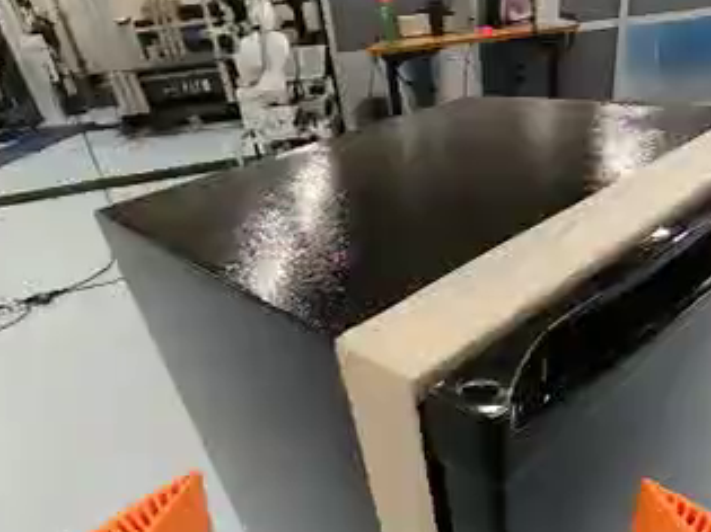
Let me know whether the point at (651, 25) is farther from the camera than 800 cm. no
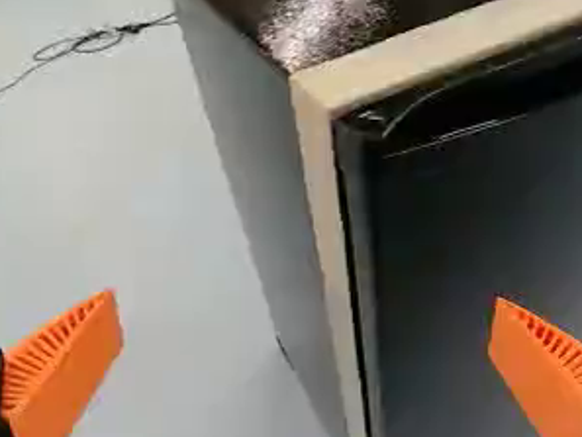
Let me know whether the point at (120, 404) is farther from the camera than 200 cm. no
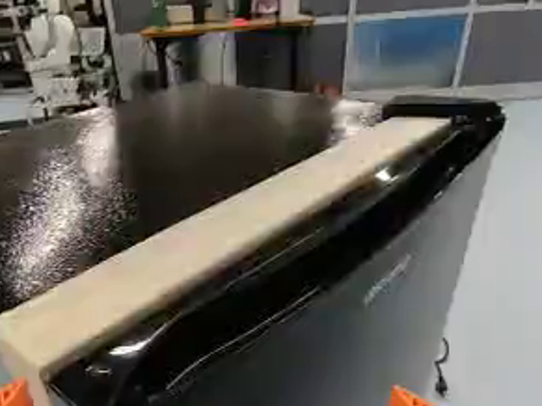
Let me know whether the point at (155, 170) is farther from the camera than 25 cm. yes
